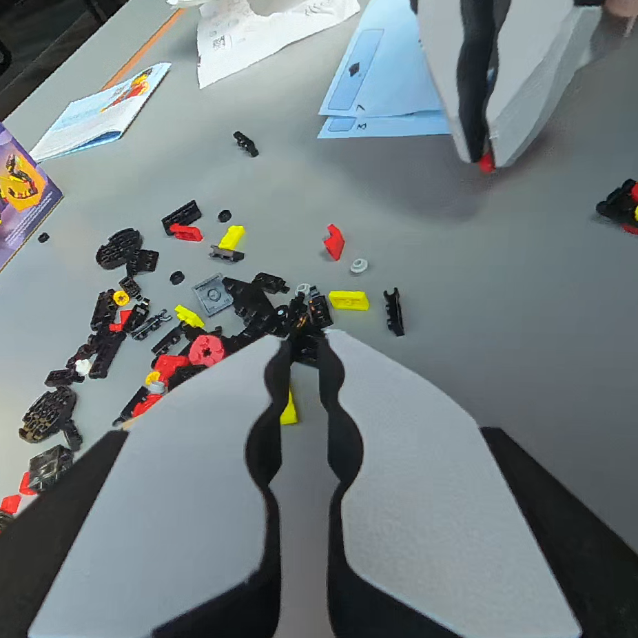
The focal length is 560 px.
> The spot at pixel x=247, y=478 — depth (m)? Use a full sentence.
The range from the camera to the spot at pixel x=247, y=478 is 0.082 m.
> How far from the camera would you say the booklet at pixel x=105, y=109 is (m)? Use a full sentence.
The distance between the lens and the booklet at pixel x=105, y=109 is 0.522 m.
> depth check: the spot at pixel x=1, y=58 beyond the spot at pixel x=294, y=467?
yep
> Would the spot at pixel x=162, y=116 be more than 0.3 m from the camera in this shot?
yep
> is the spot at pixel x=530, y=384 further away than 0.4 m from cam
nope
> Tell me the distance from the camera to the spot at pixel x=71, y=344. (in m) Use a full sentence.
The distance between the lens and the spot at pixel x=71, y=344 is 0.306 m.
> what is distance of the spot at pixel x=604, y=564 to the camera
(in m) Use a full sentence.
From the lens, the spot at pixel x=604, y=564 is about 0.069 m away.
